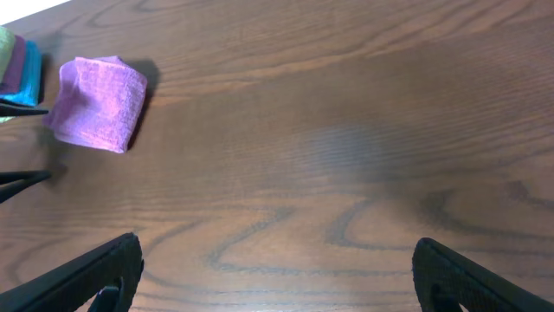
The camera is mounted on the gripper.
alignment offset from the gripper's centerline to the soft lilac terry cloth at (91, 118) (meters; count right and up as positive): -0.27, -0.05
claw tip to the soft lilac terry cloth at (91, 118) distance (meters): 0.42
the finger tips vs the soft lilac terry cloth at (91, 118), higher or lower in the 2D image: lower
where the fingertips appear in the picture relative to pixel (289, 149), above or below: below
